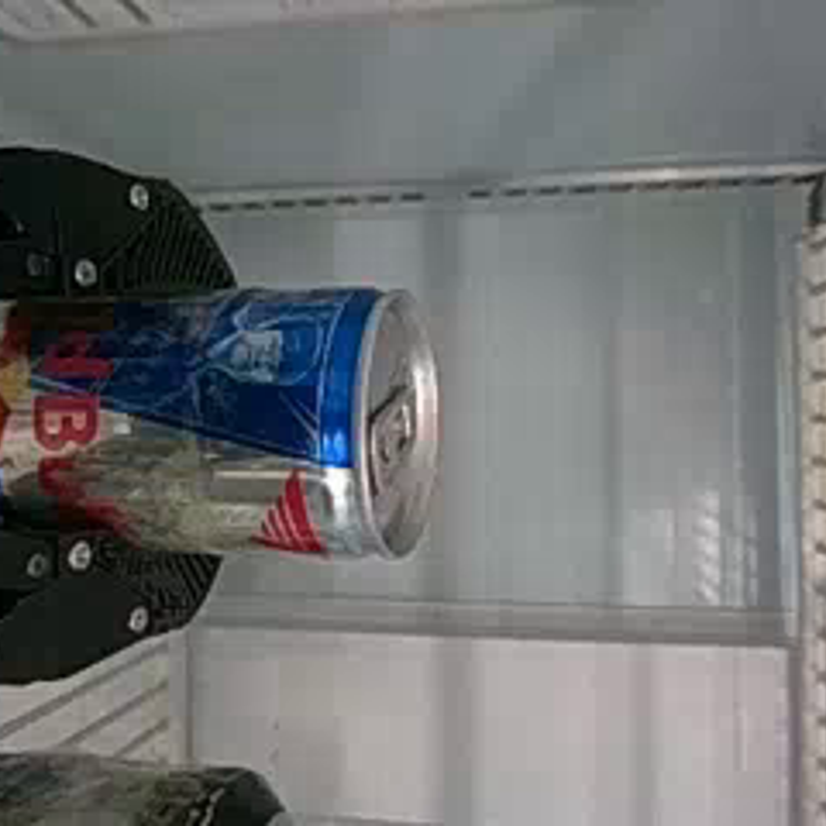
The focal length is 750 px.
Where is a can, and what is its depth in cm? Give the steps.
Position in the image: (211, 421)
Edges: (141, 301), (141, 545)
Span in pixels = 545 - 301 = 244 px
Physical span ≈ 4.5 cm
Distance = focal length · physical span / span in pixels = 750 · 4.5 / 244 = 13.8 cm
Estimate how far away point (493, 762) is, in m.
0.320
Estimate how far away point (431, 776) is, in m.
0.324
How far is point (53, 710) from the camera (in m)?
0.268
